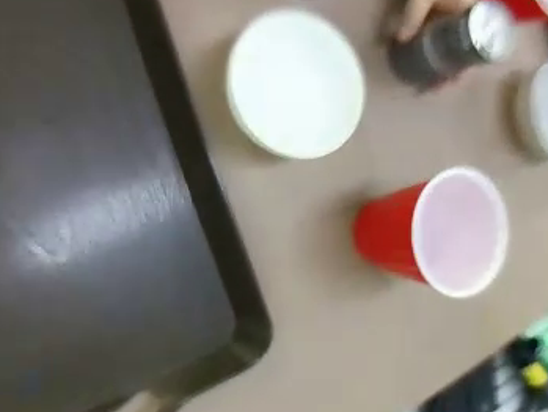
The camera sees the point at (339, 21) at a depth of 504 mm.
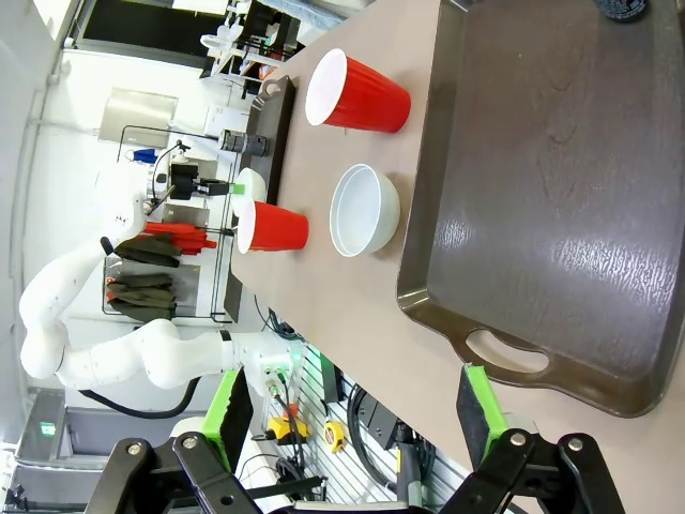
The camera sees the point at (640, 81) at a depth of 206 mm.
